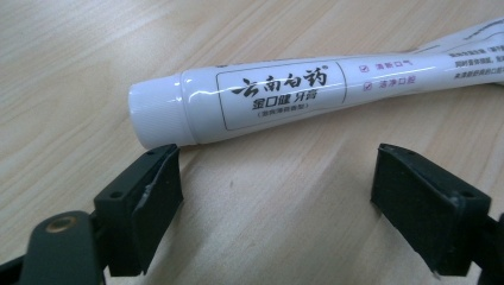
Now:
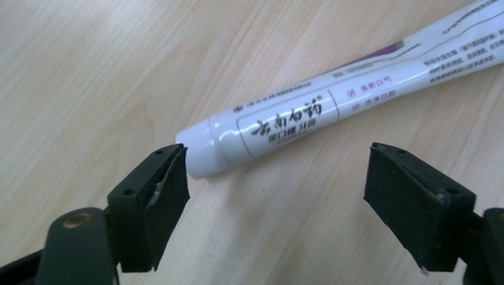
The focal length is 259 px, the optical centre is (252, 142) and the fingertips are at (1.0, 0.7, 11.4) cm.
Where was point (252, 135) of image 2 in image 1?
[233, 94]
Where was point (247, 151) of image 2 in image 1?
[223, 119]
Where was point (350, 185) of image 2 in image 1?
[349, 187]
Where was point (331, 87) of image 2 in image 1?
[340, 60]
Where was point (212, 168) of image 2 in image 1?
[171, 135]
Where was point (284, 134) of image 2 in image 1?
[275, 102]
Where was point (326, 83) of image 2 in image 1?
[334, 58]
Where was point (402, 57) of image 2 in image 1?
[420, 53]
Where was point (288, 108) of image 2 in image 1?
[284, 72]
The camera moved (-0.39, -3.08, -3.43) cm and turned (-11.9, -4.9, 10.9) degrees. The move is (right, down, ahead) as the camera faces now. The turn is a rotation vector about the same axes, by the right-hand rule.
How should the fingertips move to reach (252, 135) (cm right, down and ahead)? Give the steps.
In image 1: (233, 94)
Lens distortion: small
Without the rotation = (233, 94) rotated by (11.9, 4.9, -10.9) degrees = (240, 39)
Shift in y = 39 − 135 = -96 px
Pixels from centre = 39 − 142 = -103 px
Depth = (focal length × move down − pixels from centre × move ahead) / shift = (259 × (-3.08) − (-103) × (-3.43)) / (-96) = (-797.72 − 353.29) / (-96) = -1151.01 / (-96) = 12.0 cm
Right of the camera = (x − centre x) × depth / focal length = (252 − 252) × 12.0 / 259 = 0.0 cm
Down from the camera = (y − centre y) × depth / focal length = (135 − 142) × 12.0 / 259 = -0.3 cm
From the fingertips = (right, down, depth) − fingertips = (0.0, -0.3, 12.0) − (1.0, 0.7, 11.4) = (-1.0, -1.0, 0.6) cm
Between the fingers? maybe
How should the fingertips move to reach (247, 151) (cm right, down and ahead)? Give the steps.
In image 1: (223, 119)
Lens distortion: small
Without the rotation = (223, 119) rotated by (11.9, 4.9, -10.9) degrees = (235, 68)
Shift in y = 68 − 151 = -83 px
Pixels from centre = 68 − 142 = -74 px
Depth = (focal length × move down − pixels from centre × move ahead) / shift = (259 × (-3.08) − (-74) × (-3.43)) / (-83) = (-797.72 − 253.82) / (-83) = -1051.54 / (-83) = 12.7 cm
Right of the camera = (x − centre x) × depth / focal length = (247 − 252) × 12.7 / 259 = -0.2 cm
Down from the camera = (y − centre y) × depth / focal length = (151 − 142) × 12.7 / 259 = 0.4 cm
From the fingertips = (right, down, depth) − fingertips = (-0.2, 0.4, 12.7) − (1.0, 0.7, 11.4) = (-1.2, -0.3, 1.3) cm
Between the fingers? maybe
